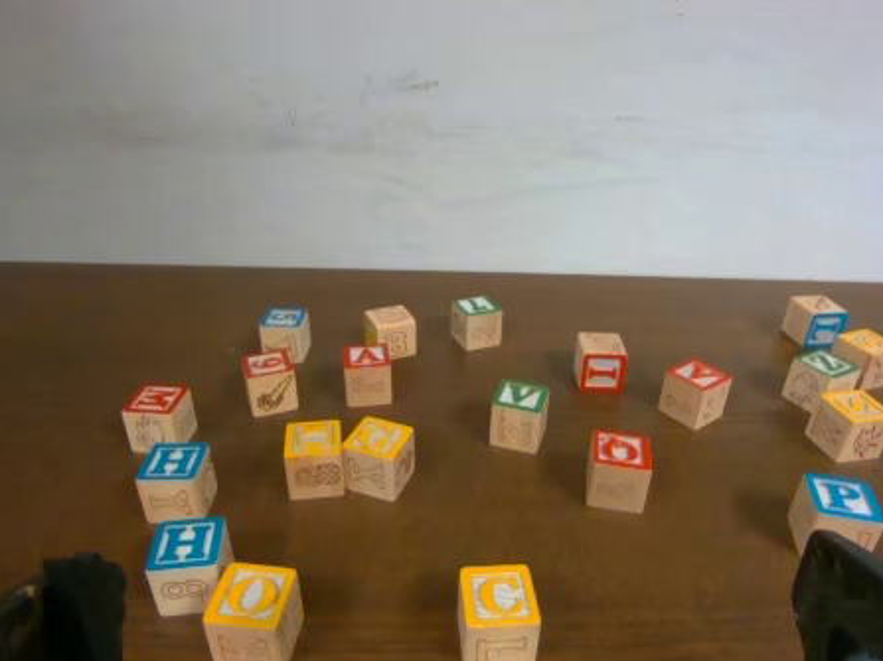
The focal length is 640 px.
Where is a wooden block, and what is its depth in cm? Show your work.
Position in the image: (498, 618)
Edges: (459, 617), (540, 617)
Span in pixels = 540 - 459 = 81 px
Real span: about 3.2 cm
Depth = focal length * real span / span in pixels = 640 * 3.2 / 81 = 25.3 cm
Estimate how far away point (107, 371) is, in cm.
46.5
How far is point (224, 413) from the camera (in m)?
0.423
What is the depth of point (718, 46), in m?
0.520
